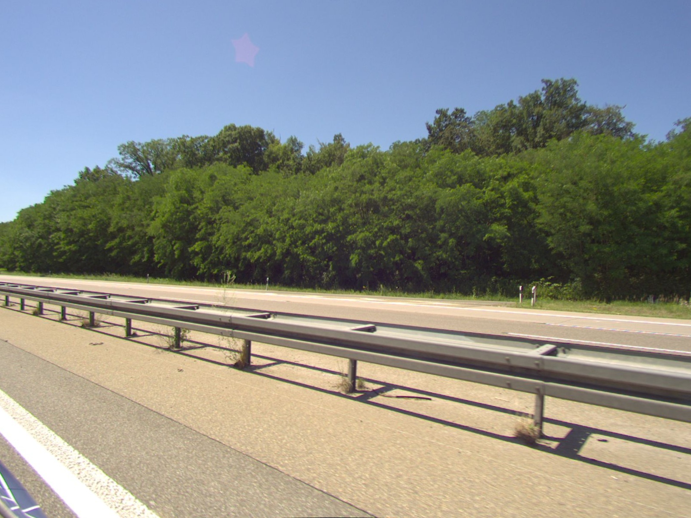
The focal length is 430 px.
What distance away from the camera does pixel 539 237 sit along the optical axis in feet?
123

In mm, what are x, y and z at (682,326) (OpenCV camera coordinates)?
(10620, 2081, 13807)

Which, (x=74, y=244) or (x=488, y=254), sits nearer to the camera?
(x=488, y=254)

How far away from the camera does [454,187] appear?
130ft

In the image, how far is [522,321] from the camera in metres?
14.4

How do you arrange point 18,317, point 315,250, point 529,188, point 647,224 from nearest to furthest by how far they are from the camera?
1. point 18,317
2. point 647,224
3. point 529,188
4. point 315,250

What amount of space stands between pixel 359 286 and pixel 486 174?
1509 cm

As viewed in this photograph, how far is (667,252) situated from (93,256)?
7523 centimetres

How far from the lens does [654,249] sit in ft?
107

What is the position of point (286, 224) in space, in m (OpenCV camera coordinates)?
(-6.14, -3.49, 44.45)

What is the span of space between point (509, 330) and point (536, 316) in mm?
6298

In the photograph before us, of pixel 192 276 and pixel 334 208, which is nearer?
pixel 334 208

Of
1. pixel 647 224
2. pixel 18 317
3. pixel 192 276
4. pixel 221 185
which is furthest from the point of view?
pixel 192 276

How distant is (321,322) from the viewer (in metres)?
12.4

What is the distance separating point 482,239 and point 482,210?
3.14 meters

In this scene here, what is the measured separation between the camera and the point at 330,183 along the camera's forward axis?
4302 centimetres

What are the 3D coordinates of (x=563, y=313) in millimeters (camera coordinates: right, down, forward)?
(9433, 2289, 18876)

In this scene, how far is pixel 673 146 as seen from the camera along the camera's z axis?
39.9 metres

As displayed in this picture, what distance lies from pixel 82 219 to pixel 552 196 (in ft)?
214

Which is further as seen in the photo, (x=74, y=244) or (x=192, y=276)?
(x=74, y=244)

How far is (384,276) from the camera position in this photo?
137 ft

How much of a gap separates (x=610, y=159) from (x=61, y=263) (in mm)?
81580

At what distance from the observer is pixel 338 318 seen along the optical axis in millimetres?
13486
